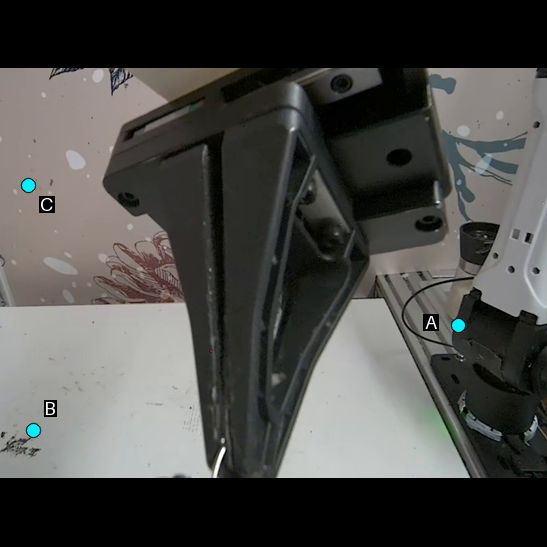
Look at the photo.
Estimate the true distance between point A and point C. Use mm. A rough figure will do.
674 mm.
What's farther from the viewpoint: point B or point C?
Point C.
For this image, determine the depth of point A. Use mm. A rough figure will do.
447 mm.
